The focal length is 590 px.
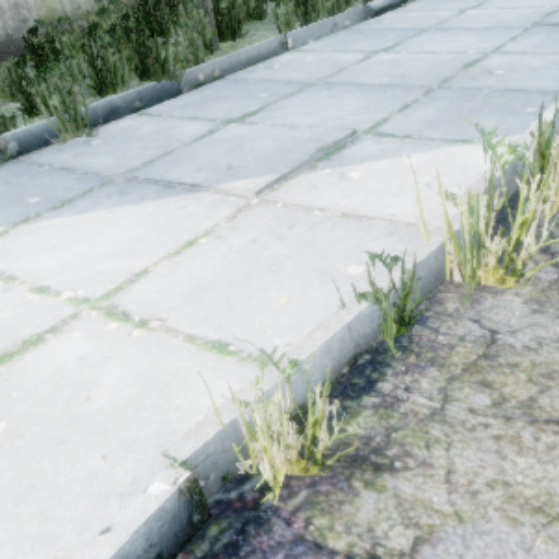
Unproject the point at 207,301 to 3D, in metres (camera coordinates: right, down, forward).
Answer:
(-0.25, 0.09, 2.17)

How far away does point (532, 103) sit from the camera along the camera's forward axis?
3.61 m

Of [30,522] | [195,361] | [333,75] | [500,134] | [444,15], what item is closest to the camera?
[30,522]

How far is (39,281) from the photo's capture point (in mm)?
2514

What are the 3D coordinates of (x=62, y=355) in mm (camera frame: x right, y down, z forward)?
(-707, 265, 2009)

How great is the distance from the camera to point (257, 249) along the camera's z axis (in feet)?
8.09

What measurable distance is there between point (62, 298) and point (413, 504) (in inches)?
64.1

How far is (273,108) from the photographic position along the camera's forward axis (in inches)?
170

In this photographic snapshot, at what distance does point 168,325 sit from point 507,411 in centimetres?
115

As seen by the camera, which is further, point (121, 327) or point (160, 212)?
point (160, 212)

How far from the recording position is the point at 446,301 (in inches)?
75.8

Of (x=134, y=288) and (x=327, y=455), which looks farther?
(x=134, y=288)

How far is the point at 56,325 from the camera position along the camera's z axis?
218cm

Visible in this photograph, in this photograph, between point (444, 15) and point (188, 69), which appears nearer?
point (188, 69)

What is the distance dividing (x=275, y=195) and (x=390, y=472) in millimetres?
1822

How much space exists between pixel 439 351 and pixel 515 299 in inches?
14.5

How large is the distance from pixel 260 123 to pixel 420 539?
334 centimetres

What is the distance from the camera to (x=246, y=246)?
2.51 meters

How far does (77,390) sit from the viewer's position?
183 cm

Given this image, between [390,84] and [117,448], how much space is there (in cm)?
362

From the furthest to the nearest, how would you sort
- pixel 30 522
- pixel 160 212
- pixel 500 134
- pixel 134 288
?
pixel 500 134, pixel 160 212, pixel 134 288, pixel 30 522

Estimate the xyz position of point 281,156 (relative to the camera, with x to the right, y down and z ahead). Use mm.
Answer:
(25, -636, 3329)

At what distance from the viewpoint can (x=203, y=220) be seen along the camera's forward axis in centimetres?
281
